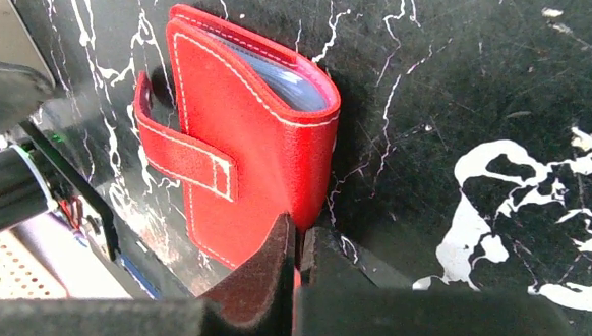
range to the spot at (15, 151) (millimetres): 379
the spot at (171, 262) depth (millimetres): 294
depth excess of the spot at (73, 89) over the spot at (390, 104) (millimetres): 162
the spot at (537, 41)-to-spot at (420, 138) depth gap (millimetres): 30
